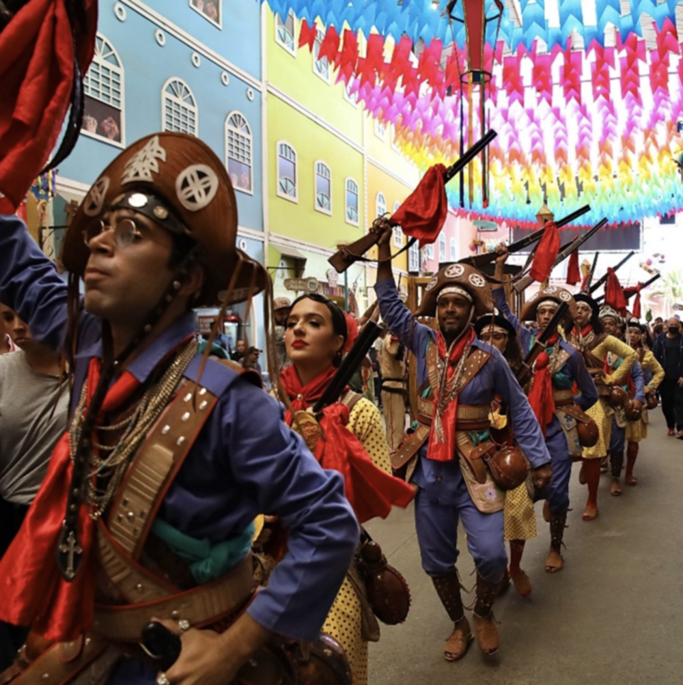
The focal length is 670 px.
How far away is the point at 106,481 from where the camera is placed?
1.35 metres

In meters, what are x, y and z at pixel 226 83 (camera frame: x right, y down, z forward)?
(-2.14, -4.82, 12.42)

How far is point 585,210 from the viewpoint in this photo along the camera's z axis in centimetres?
652

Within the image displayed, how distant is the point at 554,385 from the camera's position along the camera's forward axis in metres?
5.38

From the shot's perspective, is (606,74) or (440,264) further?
(606,74)

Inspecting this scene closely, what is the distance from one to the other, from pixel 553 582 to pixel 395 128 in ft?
34.2

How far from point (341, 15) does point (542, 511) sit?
558cm

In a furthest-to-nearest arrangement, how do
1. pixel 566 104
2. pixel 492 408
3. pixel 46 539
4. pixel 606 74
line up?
pixel 566 104 > pixel 606 74 > pixel 492 408 > pixel 46 539

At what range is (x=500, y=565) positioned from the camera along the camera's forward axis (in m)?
3.43

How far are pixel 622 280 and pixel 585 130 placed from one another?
19.0m

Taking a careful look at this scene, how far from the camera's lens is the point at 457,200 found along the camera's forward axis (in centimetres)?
1869

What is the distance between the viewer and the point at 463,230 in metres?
29.2

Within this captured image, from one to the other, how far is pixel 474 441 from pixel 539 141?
9.94 metres

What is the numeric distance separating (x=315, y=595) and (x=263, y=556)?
109cm

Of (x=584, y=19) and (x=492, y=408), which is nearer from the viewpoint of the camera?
(x=492, y=408)

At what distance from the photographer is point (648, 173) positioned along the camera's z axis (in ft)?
44.9

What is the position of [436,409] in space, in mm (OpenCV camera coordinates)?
(527, 373, 3715)

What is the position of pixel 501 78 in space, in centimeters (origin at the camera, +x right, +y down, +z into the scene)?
(228, -376, 952)

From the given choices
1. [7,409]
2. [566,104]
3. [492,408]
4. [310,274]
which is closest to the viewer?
[7,409]

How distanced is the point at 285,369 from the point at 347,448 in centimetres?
69

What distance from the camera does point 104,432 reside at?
4.55 feet

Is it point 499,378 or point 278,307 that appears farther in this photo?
point 278,307

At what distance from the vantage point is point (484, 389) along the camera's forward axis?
367cm
